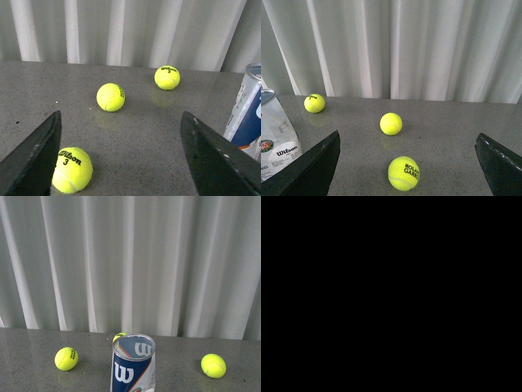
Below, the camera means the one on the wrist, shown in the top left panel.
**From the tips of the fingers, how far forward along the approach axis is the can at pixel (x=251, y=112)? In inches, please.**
I'd say 5.6 in.

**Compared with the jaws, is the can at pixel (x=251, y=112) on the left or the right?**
Right.

